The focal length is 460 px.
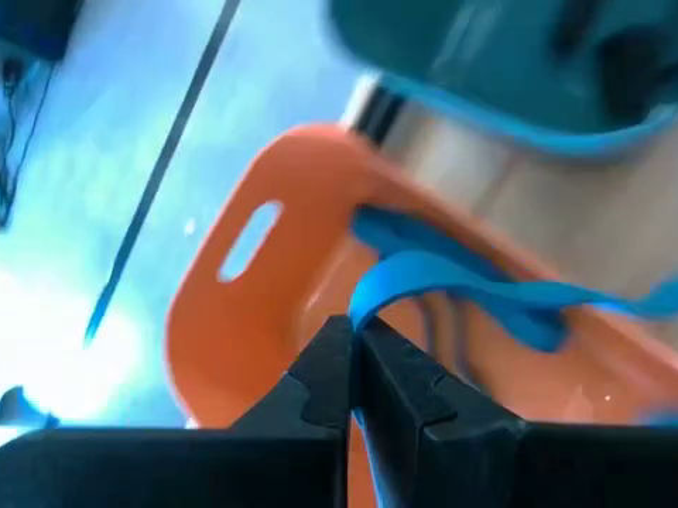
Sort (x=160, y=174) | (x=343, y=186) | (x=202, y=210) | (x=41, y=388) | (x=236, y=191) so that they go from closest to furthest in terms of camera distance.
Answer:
(x=236, y=191) → (x=343, y=186) → (x=202, y=210) → (x=160, y=174) → (x=41, y=388)

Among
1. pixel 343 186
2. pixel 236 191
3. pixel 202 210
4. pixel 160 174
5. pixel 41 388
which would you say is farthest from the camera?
pixel 41 388

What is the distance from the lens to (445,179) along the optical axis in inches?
12.79

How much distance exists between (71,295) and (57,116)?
36.84 inches

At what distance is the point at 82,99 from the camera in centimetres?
210.6

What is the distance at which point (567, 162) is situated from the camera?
28.8 centimetres

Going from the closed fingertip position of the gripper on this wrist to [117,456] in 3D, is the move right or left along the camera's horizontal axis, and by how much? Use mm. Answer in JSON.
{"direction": "left", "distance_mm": 21}

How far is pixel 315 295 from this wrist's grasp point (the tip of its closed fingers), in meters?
0.249

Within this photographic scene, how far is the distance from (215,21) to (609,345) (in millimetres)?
1816

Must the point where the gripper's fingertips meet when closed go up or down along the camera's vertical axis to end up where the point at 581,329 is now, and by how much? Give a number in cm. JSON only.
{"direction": "down", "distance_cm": 2.3}

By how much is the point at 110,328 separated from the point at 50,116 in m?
1.231

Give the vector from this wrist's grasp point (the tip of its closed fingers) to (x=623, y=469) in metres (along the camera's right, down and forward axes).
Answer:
(0.019, -0.003, -0.073)

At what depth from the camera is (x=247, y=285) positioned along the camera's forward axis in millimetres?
310

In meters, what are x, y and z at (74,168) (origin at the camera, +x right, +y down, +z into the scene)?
(-1.251, -0.403, 2.084)

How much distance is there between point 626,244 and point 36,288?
2.524 metres

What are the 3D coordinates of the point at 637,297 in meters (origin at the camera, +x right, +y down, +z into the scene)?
(0.167, 0.024, 0.264)

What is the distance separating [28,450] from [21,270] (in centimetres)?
275.2

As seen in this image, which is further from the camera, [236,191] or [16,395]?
[16,395]

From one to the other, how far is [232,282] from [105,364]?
5.881ft

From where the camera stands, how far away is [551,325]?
10.33 inches

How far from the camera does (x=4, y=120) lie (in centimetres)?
250.3

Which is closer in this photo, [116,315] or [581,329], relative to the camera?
[581,329]

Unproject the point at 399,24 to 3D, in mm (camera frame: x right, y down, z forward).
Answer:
(36, -141, 283)

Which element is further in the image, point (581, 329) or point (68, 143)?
point (68, 143)

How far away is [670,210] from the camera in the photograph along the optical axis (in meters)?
0.261

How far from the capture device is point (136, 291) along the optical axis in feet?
5.738

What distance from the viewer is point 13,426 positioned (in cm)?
205.4
